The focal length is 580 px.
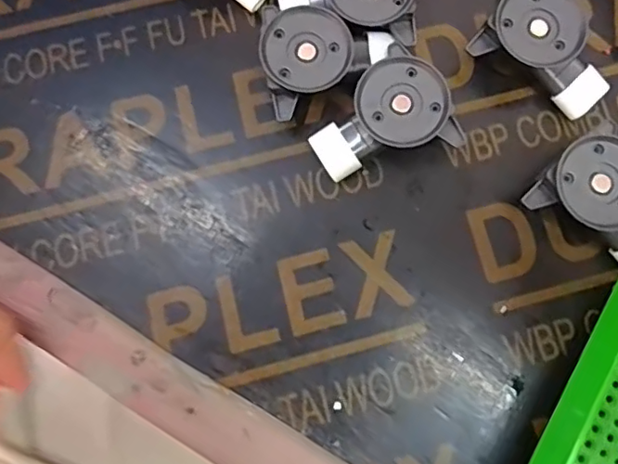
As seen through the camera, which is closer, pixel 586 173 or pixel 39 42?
pixel 586 173

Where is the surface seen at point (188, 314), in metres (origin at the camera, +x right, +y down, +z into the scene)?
(-0.055, 0.037, 0.277)

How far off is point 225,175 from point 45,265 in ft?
0.306

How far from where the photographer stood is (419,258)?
0.915 ft

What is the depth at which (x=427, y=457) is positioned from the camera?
10.54 inches

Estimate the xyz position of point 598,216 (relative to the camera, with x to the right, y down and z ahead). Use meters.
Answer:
(0.129, -0.007, 0.255)

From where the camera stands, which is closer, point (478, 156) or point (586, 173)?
point (586, 173)

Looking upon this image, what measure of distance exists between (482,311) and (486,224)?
0.041 metres

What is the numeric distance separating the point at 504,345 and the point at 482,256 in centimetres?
4.2

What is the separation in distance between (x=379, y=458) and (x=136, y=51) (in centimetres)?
23.0

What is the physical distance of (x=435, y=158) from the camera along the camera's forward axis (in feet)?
0.936

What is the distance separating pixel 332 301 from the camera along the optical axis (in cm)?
27.7

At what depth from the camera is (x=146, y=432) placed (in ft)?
1.512

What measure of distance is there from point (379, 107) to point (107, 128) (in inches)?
5.32

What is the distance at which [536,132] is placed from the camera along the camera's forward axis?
284 millimetres

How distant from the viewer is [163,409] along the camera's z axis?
267mm

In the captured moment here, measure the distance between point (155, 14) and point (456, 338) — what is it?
0.728 feet

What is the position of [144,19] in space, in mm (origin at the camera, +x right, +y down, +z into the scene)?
(-86, -111, 297)

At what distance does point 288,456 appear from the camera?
0.850 ft

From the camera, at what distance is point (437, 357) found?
0.272 metres

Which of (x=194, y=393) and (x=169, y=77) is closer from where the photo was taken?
(x=194, y=393)
